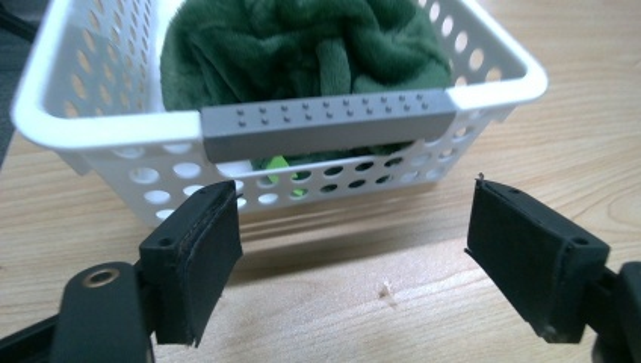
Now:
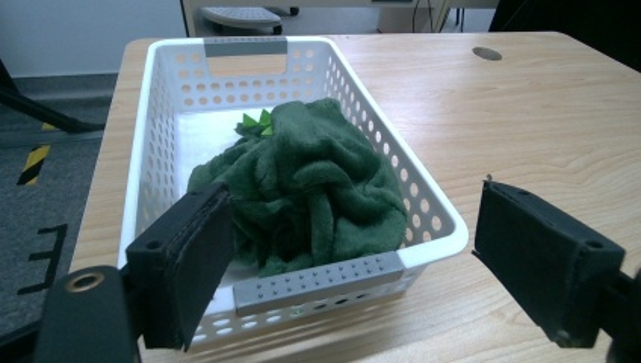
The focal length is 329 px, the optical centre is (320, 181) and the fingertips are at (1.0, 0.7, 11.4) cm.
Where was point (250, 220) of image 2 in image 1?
[237, 63]
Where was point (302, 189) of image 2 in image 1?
[310, 22]
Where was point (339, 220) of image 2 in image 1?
[358, 78]
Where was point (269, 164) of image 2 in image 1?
out of view
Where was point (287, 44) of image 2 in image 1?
out of view
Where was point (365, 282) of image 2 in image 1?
[400, 123]
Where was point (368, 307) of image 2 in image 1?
[389, 199]
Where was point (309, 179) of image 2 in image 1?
[320, 7]
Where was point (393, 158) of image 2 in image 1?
[433, 7]
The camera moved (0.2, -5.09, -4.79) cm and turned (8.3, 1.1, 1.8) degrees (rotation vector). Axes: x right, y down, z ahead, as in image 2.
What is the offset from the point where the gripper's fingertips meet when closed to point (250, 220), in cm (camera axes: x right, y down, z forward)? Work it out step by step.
Match in image 1: (237, 63)
Lens distortion: small
Without the rotation = (237, 63) rotated by (-8.3, -1.1, -1.8) degrees = (231, 117)
Shift in y = 117 - 220 = -103 px
Pixels from centre = 117 - 181 = -64 px
Depth = (focal length × move down - pixels from centre × move ahead) / shift = (329 × (-5.09) - (-64) × (-4.79)) / (-103) = (-1674.61 - 306.56) / (-103) = -1981.17 / (-103) = 19.2 cm
Right of the camera = (x - centre x) × depth / focal length = (250 - 320) × 19.2 / 329 = -4.1 cm
Down from the camera = (y - centre y) × depth / focal length = (220 - 181) × 19.2 / 329 = 2.3 cm
From the fingertips = (right, down, depth) - fingertips = (-4.1, 2.3, 19.2) - (1.0, 0.7, 11.4) = (-5.1, 1.6, 7.8) cm
Between the fingers? no
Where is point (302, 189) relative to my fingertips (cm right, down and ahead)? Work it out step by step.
Match in image 1: (310, 22)
Lens distortion: small
Without the rotation = (310, 22) rotated by (-8.3, -1.1, -1.8) degrees = (300, 78)
Shift in y = 78 - 189 = -111 px
Pixels from centre = 78 - 181 = -103 px
Depth = (focal length × move down - pixels from centre × move ahead) / shift = (329 × (-5.09) - (-103) × (-4.79)) / (-111) = (-1674.61 - 493.37) / (-111) = -2167.98 / (-111) = 19.5 cm
Right of the camera = (x - centre x) × depth / focal length = (302 - 320) × 19.5 / 329 = -1.1 cm
Down from the camera = (y - centre y) × depth / focal length = (189 - 181) × 19.5 / 329 = 0.5 cm
From the fingertips = (right, down, depth) - fingertips = (-1.1, 0.5, 19.5) - (1.0, 0.7, 11.4) = (-2.1, -0.2, 8.1) cm
Between the fingers? no
